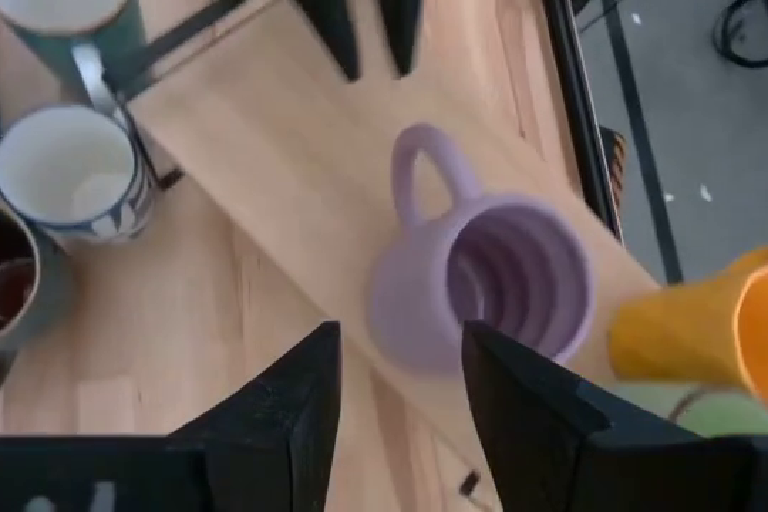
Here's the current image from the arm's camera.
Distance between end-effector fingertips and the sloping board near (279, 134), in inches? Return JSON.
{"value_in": 8.8}
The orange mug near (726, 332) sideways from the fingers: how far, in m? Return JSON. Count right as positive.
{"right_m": 0.176}
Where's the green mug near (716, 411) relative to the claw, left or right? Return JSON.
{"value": "right"}
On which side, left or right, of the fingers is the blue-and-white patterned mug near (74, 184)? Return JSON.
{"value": "left"}
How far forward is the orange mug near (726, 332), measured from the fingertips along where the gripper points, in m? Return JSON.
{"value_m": 0.112}
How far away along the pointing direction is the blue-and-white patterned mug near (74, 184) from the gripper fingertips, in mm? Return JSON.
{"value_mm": 205}
